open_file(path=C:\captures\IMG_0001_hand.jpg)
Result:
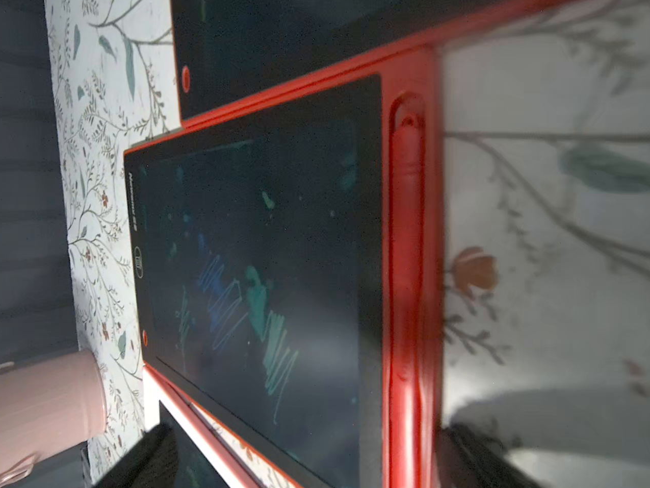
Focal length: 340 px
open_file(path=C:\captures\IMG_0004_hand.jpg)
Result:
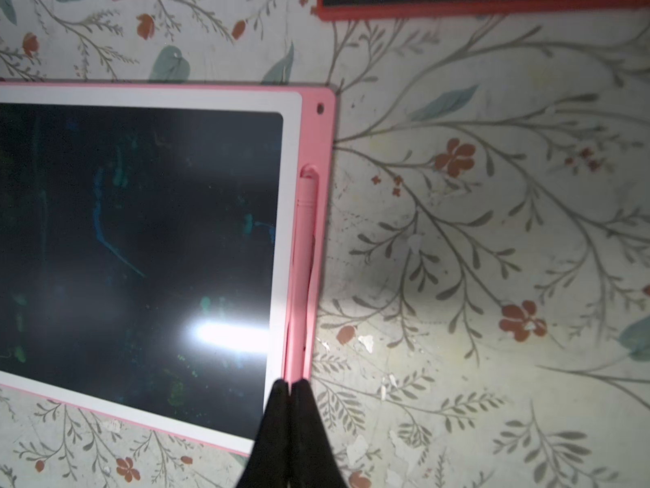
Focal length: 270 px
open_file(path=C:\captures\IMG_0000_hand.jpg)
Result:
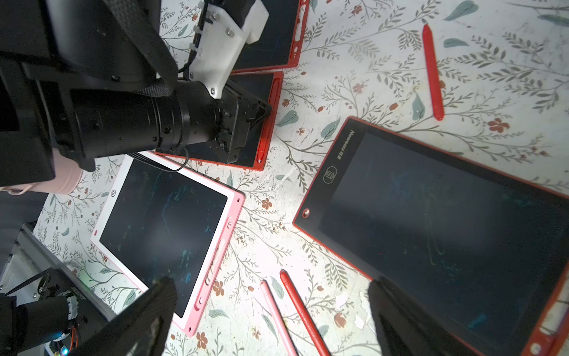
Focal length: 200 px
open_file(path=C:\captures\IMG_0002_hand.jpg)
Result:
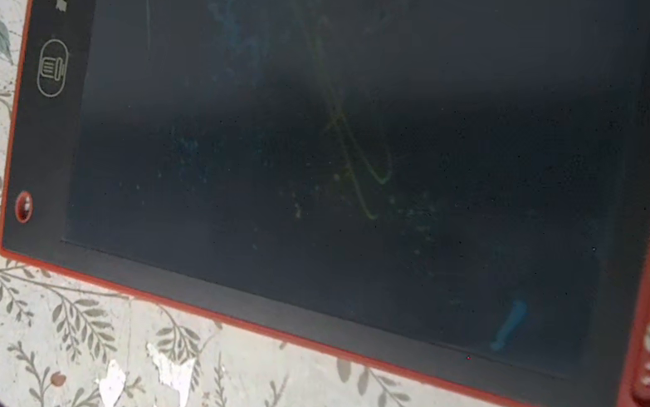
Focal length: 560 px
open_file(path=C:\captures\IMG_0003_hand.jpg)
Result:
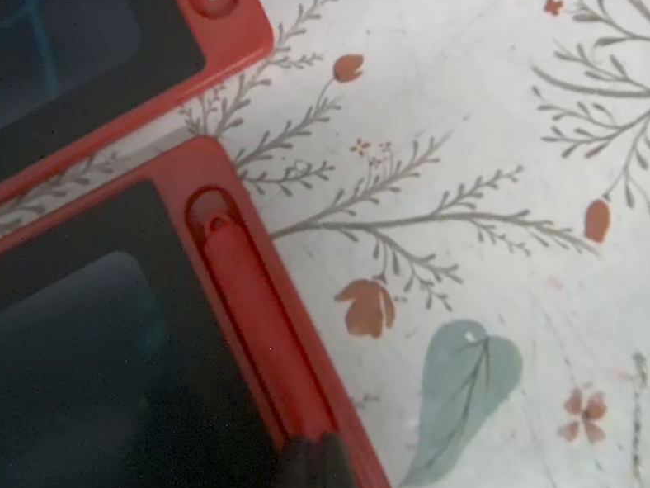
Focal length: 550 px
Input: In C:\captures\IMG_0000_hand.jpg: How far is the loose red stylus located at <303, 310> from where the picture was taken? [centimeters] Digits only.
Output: 21.9
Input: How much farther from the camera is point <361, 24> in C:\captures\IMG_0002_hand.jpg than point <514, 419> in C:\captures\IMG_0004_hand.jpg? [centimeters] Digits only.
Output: 4.2
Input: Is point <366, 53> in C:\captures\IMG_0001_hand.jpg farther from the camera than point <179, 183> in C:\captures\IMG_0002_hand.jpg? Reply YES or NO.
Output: NO
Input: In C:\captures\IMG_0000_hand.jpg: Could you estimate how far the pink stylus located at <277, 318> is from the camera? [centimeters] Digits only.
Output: 22.7
